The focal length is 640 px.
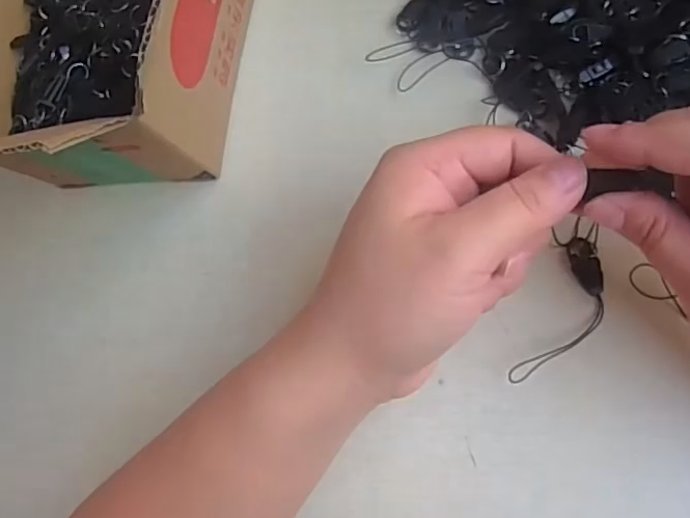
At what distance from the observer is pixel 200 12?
267 millimetres

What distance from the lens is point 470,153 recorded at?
0.703 feet

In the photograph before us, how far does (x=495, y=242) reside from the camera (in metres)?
0.195

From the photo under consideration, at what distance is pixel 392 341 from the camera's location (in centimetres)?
20.3

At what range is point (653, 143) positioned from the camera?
0.173 m

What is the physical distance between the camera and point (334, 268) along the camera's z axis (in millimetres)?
215

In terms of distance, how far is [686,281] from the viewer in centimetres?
18.1
